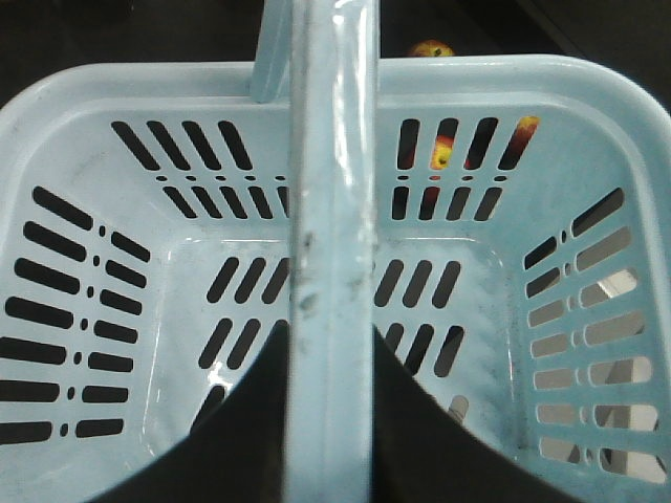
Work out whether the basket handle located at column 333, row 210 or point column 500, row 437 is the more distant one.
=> Point column 500, row 437 is more distant.
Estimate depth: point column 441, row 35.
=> The camera is 75.1 centimeters from point column 441, row 35.
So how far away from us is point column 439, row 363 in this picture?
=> 31.0 centimeters from the camera.
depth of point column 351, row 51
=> 9.1 centimeters or so.
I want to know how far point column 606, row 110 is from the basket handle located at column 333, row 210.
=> That's roughly 16.3 centimeters.
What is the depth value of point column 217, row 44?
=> About 67.0 centimeters.
